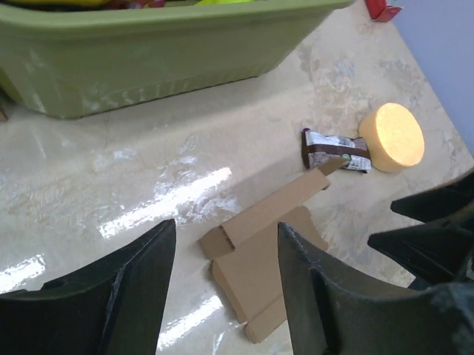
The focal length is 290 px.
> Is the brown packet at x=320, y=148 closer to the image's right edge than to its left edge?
yes
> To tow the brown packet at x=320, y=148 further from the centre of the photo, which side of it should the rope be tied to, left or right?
right
